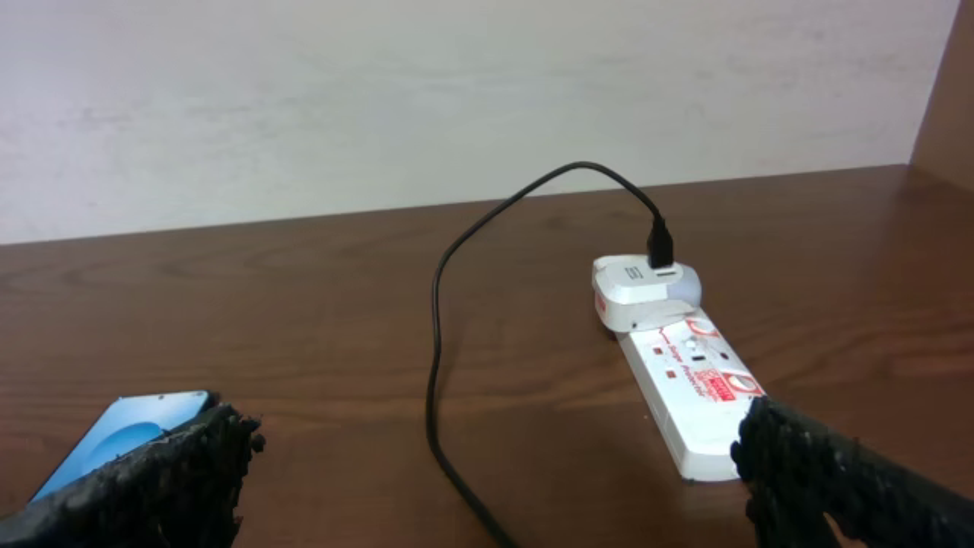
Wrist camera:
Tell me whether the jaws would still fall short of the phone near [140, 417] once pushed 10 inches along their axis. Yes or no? No.
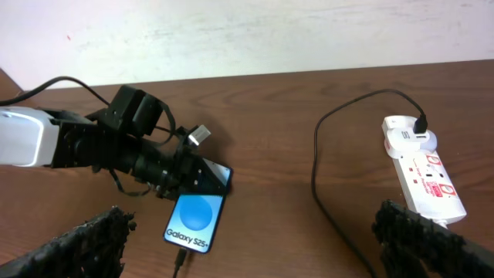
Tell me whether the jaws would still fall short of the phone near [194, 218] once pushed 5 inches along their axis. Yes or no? Yes.
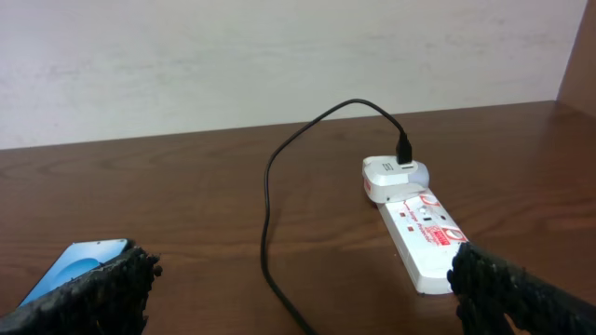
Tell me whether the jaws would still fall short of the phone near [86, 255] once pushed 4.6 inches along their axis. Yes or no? Yes.
